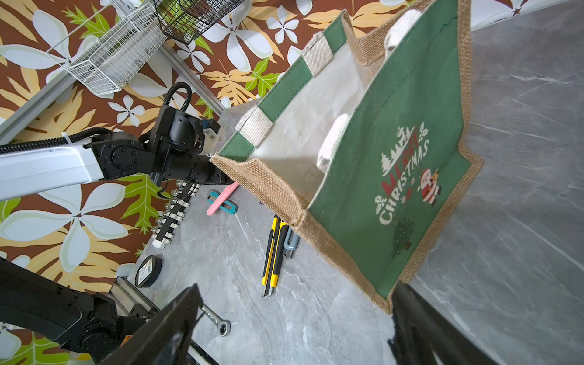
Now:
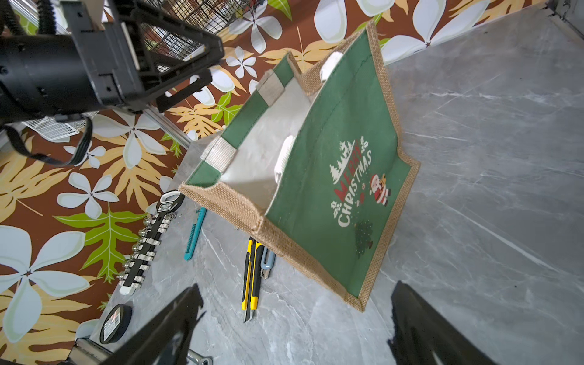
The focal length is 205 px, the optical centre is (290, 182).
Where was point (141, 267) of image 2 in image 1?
[172, 225]
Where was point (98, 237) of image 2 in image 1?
[135, 192]
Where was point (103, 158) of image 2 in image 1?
[142, 117]
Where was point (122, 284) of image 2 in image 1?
[155, 237]
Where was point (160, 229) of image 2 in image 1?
[190, 192]
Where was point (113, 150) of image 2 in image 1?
[151, 110]
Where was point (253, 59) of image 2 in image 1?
[295, 22]
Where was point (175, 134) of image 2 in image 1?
[209, 99]
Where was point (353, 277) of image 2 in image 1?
[384, 278]
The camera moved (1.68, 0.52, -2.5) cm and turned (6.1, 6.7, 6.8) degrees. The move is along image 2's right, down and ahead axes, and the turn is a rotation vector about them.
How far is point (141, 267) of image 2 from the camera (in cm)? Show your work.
Same point in image 1: (172, 225)
Lens distortion: small
Without the rotation = (172, 225) rotated by (-6.1, -6.7, -6.8) degrees = (141, 270)
Disparity in y = 270 - 267 = 3 px, too small to triangulate
Depth by eye ≈ 60.7 cm
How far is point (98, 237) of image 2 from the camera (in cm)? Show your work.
Same point in image 1: (135, 192)
Lens distortion: small
Without the rotation = (135, 192) rotated by (-6.1, -6.7, -6.8) degrees = (94, 238)
Disparity in x = 94 - 98 = -4 px, too small to triangulate
Depth by eye ≈ 67.4 cm
